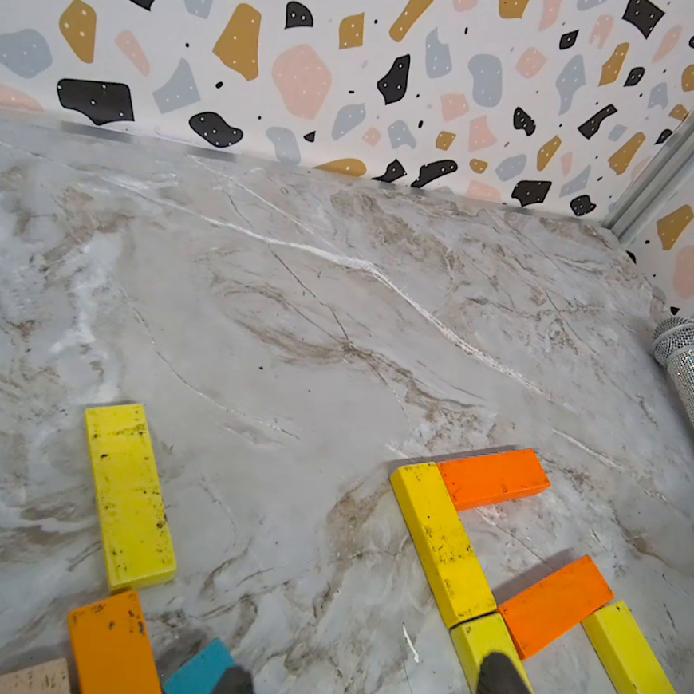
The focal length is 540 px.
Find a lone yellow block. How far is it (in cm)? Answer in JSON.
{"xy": [130, 494], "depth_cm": 26.2}
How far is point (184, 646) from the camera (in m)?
0.25
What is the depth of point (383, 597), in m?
0.30
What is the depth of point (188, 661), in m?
0.23
